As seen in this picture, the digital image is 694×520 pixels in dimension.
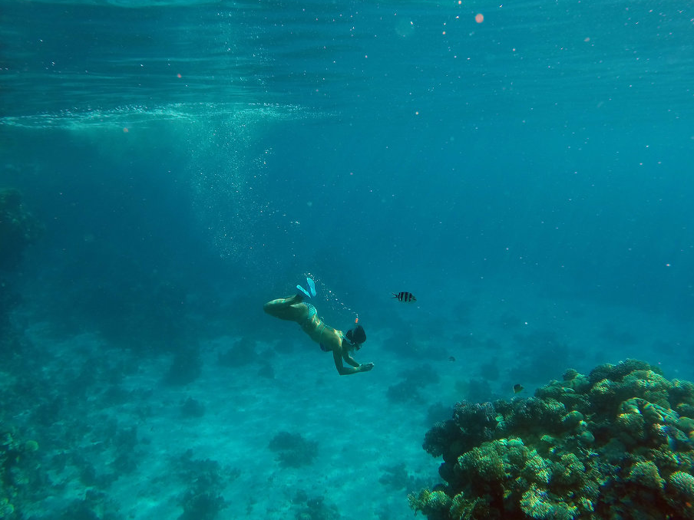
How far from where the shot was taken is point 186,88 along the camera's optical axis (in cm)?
2198

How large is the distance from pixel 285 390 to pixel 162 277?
17633 mm

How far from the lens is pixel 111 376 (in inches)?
775

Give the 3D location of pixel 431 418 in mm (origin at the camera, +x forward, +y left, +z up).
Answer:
(16732, -3499, -6604)

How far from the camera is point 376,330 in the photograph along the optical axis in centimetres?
2737

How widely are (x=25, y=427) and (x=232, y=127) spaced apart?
98.2ft

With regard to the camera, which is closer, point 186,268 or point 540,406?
point 540,406

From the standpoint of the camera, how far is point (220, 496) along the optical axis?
12822mm

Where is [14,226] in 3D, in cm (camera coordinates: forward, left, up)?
(1925, 1673, 172)

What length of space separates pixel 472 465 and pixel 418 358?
1902cm

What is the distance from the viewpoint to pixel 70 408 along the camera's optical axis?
1724 cm

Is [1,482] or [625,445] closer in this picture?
[625,445]

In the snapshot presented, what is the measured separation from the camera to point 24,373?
1845 cm

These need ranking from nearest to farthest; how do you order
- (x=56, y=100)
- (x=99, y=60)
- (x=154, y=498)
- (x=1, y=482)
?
(x=1, y=482), (x=154, y=498), (x=99, y=60), (x=56, y=100)

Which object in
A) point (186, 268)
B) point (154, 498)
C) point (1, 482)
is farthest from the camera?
point (186, 268)

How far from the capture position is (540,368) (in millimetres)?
21796

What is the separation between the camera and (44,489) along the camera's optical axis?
1285cm

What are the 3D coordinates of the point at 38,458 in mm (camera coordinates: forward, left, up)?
(13808, 10853, -6922)

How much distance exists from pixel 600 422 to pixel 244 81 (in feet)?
74.0

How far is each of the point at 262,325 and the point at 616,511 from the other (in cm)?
2344

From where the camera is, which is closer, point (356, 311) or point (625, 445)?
point (625, 445)

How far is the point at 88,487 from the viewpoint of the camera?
13362 mm

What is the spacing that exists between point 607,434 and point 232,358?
64.9ft
